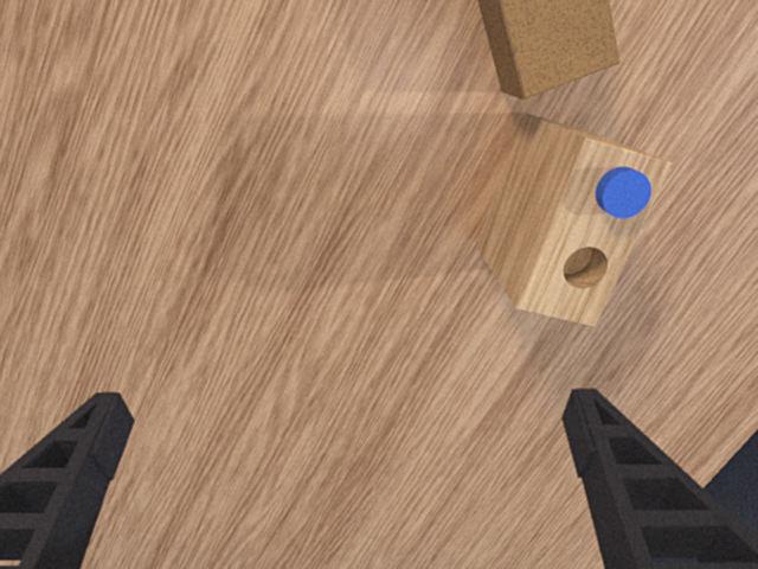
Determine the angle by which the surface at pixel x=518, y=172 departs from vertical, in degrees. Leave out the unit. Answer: 0
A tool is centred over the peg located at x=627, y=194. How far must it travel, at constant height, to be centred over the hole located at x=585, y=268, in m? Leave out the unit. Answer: 0.03
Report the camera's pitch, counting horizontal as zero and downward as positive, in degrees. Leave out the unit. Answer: 66
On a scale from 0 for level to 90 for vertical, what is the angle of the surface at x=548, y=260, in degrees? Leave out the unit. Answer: 0
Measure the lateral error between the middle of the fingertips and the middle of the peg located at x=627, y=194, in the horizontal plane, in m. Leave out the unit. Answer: 0.10
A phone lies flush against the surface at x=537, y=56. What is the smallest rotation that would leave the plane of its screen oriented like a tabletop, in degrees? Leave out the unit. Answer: 0
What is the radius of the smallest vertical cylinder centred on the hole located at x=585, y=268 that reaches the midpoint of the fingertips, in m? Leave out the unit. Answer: 0.09
